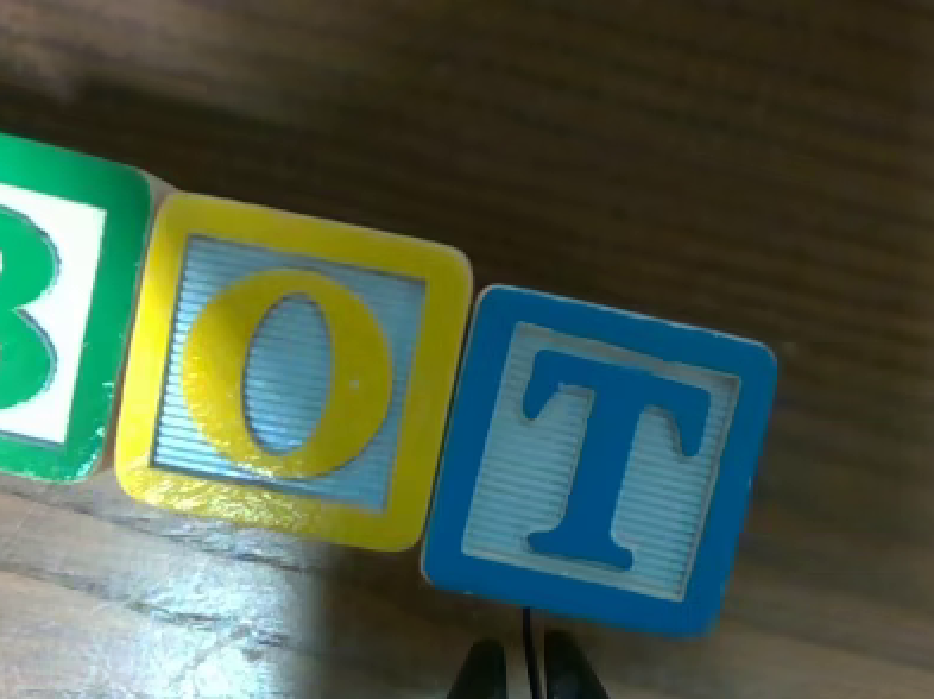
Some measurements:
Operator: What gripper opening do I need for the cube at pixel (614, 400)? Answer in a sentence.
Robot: Measured across, the cube at pixel (614, 400) comes to 30 millimetres.
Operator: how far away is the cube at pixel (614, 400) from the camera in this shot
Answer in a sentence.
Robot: In camera coordinates, the cube at pixel (614, 400) has a depth of 74 millimetres.
